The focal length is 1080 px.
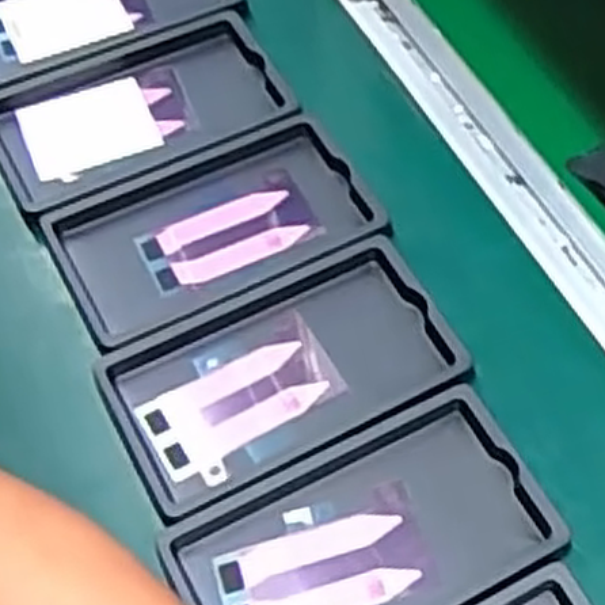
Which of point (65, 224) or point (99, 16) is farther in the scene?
point (99, 16)

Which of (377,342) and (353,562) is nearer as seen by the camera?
(353,562)

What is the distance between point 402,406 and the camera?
1.655ft

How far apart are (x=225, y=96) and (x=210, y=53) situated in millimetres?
39

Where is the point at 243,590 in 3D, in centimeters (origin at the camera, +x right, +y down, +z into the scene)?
(-2.5, 12.4, 47.0)

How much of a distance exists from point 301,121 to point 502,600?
28.4 cm

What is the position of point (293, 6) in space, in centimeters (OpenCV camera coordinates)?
(-0.5, -18.4, 68.1)

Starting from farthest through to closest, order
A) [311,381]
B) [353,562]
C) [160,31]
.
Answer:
[160,31]
[311,381]
[353,562]

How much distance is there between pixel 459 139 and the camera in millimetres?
618

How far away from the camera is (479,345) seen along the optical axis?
1.798 ft

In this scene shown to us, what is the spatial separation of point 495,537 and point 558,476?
0.05 m

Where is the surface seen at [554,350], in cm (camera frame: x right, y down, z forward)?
(12.9, 2.5, 54.4)

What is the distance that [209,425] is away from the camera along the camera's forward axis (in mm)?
518

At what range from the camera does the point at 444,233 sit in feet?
1.91

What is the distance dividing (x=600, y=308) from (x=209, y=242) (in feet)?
0.68

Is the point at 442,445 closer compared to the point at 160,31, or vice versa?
the point at 442,445

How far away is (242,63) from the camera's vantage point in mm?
648

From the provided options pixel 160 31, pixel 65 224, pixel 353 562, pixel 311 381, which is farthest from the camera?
pixel 160 31

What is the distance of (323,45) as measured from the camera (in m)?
0.66

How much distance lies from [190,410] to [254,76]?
0.723 feet

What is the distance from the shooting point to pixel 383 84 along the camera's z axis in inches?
25.06

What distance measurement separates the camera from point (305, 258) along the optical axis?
562 millimetres
